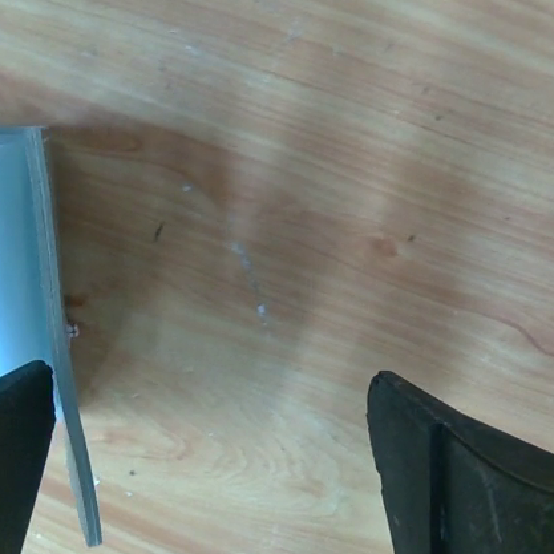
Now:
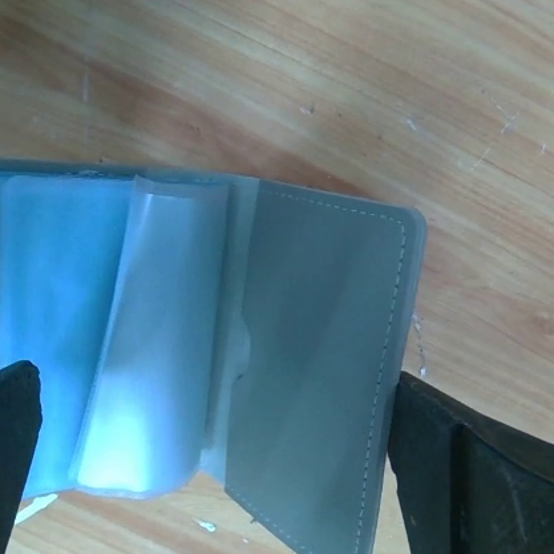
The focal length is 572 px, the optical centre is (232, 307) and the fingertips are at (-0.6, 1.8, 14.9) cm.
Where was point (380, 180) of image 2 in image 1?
[173, 111]
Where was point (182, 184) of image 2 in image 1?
out of view
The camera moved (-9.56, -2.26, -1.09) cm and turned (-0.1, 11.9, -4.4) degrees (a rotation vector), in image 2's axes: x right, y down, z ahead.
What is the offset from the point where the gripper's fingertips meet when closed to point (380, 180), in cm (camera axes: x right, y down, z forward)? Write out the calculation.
Same point in image 1: (173, 111)
Lens distortion: small
Corrected for the turn = (173, 111) rotated by (0.1, -11.9, 4.4) degrees = (65, 93)
Shift in x = 65 - 380 = -315 px
Pixels from centre = 65 - 232 = -167 px
Depth = (focal length * move right - pixels from centre * move ahead) / shift = (572 * (-9.56) - (-167) * (-1.09)) / (-315) = (-5468.32 - 182.03) / (-315) = -5650.35 / (-315) = 17.9 cm
Right of the camera = (x - centre x) * depth / focal length = (380 - 232) * 17.9 / 572 = 4.6 cm
Down from the camera = (y - centre y) * depth / focal length = (180 - 307) * 17.9 / 572 = -4.0 cm
From the fingertips = (right, down, depth) - fingertips = (4.6, -4.0, 17.9) - (-0.6, 1.8, 14.9) = (5.2, -5.8, 3.0) cm
Between the fingers? no
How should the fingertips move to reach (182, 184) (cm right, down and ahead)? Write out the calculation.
Same point in image 1: out of view, so can't triangulate
Depth by eye ≈ 15.4 cm
Right of the camera = (x - centre x) * depth / focal length = (182 - 232) * 15.4 / 572 = -1.3 cm
Down from the camera = (y - centre y) * depth / focal length = (184 - 307) * 15.4 / 572 = -3.3 cm
From the fingertips = (right, down, depth) - fingertips = (-1.3, -3.3, 15.4) - (-0.6, 1.8, 14.9) = (-0.7, -5.1, 0.5) cm
Between the fingers? no
